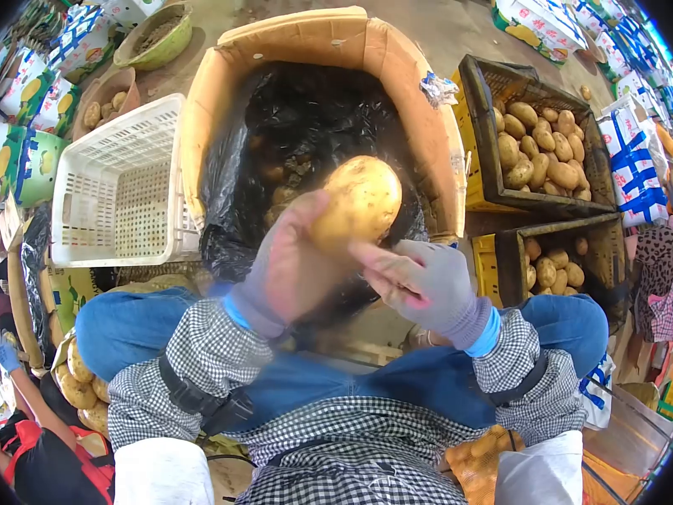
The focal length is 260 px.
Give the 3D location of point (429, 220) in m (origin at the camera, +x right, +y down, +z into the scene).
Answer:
(0.157, -0.054, 0.414)

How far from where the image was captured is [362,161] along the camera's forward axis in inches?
9.43

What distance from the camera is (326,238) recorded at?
9.34 inches

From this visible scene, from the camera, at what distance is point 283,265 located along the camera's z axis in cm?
21.3

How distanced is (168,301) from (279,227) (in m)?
0.21

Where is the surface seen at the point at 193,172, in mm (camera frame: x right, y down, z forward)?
(-215, -121, 334)

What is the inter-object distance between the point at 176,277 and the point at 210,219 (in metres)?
0.45

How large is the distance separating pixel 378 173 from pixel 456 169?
0.17 metres

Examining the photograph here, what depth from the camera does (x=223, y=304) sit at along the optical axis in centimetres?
21.8

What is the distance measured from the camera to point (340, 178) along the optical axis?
234 mm

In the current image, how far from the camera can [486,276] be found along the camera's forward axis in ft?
2.10

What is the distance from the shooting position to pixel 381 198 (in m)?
0.23

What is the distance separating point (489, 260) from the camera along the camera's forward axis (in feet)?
2.05

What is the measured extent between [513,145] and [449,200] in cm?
41.7

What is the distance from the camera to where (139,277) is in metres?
0.69

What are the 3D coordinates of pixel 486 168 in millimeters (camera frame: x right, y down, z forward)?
(359, -200, 519)
